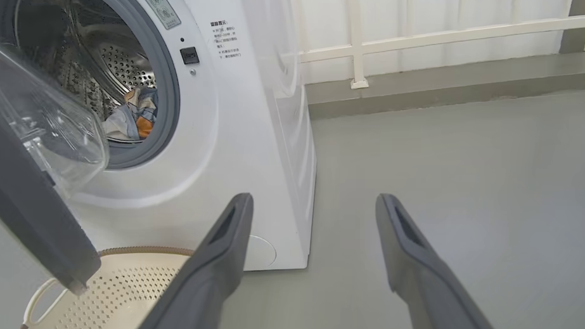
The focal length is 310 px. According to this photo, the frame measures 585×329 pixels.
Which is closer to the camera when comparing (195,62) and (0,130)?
(0,130)

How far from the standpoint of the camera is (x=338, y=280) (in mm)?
600

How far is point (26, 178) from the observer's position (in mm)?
215

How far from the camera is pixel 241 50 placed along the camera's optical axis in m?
0.381

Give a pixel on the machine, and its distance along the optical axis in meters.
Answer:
(253, 115), 0.430 meters

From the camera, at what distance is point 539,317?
46.9cm

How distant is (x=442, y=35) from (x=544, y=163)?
1.956ft

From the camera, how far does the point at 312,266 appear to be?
0.637 m

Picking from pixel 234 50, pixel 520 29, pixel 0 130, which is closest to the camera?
pixel 0 130

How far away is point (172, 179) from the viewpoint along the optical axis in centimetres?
53.4

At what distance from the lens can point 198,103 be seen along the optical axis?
44.9cm

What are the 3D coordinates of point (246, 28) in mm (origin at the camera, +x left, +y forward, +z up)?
(55, 367, 163)

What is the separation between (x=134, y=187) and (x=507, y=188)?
799 millimetres

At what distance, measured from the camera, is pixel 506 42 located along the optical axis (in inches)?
46.70

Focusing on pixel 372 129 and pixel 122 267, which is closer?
pixel 122 267

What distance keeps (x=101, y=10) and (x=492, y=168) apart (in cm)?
98.3

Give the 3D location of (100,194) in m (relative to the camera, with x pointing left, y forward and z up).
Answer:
(0.342, 0.570, -0.054)

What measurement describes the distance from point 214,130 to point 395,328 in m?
0.421
